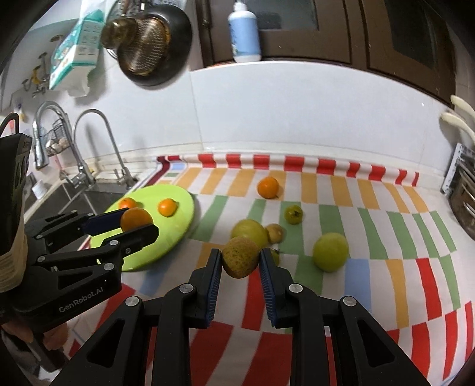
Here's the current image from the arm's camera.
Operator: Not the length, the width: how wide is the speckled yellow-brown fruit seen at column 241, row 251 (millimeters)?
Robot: 26 mm
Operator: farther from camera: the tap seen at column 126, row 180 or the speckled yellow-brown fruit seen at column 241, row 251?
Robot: the tap
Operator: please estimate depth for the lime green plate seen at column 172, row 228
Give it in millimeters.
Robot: 283 mm
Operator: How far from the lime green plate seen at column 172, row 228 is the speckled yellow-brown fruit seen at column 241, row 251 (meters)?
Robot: 0.205 m
